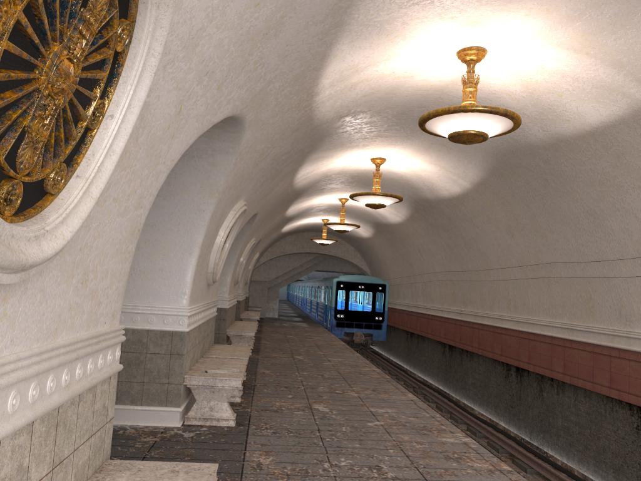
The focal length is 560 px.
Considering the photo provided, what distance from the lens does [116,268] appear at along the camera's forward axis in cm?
290

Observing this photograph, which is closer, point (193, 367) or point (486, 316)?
point (193, 367)

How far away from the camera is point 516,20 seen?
4980mm

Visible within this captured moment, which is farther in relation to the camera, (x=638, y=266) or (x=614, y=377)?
(x=614, y=377)

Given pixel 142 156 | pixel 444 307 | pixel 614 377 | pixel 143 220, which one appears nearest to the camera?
pixel 142 156

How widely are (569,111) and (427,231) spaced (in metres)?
8.08

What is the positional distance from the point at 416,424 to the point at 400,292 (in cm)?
1349

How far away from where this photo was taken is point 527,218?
923 cm

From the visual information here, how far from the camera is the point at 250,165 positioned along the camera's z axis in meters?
6.25

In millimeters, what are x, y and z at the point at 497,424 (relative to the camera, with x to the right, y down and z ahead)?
(3571, 3710, 11210)

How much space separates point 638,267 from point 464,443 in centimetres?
330

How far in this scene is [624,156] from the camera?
6.29 meters

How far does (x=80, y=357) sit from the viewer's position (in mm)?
2431

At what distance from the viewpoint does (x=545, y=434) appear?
9.43m

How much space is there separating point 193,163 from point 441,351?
11.5 m

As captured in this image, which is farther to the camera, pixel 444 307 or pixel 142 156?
pixel 444 307

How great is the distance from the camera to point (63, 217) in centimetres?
185

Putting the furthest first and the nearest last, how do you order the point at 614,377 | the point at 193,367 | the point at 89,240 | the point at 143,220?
the point at 614,377 > the point at 193,367 > the point at 143,220 > the point at 89,240

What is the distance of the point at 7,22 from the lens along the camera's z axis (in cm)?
130

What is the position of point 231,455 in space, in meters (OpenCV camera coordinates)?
(-0.78, 1.89, 4.88)

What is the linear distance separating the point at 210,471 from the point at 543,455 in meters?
8.05

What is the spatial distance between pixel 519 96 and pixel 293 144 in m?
2.85

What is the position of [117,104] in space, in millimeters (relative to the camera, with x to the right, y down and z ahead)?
(-753, -507, 2065)
